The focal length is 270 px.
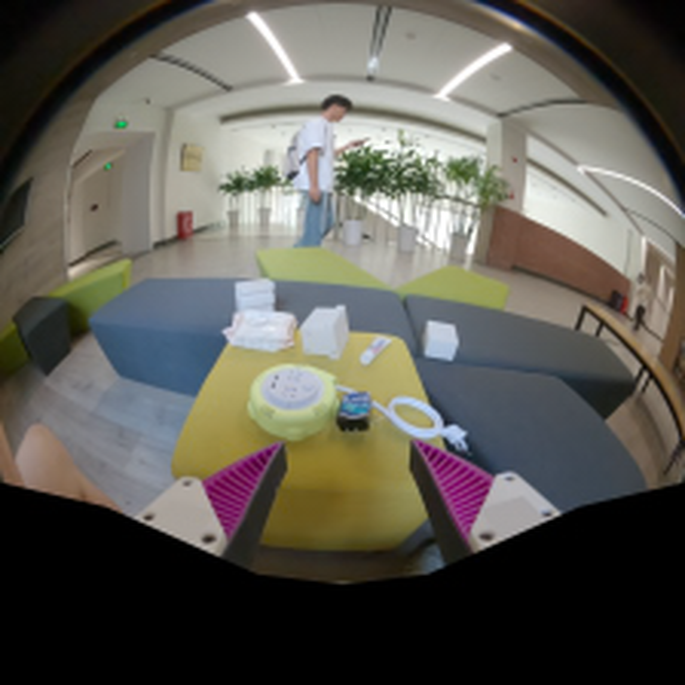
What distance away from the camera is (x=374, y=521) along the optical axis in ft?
1.22

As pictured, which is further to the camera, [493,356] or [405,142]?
[405,142]

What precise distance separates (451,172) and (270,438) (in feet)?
14.71

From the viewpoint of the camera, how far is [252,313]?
0.60 meters

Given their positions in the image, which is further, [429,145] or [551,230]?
[429,145]

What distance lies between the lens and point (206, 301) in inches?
34.51

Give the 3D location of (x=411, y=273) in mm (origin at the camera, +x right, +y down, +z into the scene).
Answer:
(770, -768, 2890)

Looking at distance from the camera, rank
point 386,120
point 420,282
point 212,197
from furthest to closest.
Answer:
point 212,197, point 386,120, point 420,282

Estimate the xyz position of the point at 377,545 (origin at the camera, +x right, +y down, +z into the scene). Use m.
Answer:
(0.080, 0.474, 0.480)

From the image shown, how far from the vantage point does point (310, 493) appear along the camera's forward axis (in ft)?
1.02

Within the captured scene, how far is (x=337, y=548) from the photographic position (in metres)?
0.49

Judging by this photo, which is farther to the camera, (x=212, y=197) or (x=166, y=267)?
(x=212, y=197)

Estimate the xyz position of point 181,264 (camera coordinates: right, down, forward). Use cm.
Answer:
(-202.8, -97.3, 282.5)

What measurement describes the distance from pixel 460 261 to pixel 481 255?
0.65 m

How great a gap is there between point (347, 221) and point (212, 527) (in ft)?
13.26

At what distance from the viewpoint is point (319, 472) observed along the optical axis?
1.072 feet

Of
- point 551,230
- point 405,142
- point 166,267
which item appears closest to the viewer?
point 166,267

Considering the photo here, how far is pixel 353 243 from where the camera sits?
150.89 inches

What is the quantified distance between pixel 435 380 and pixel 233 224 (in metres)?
6.12

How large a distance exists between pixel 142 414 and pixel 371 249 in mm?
3623

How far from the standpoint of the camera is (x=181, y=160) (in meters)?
3.57

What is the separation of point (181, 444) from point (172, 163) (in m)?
5.53

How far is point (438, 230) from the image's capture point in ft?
14.61
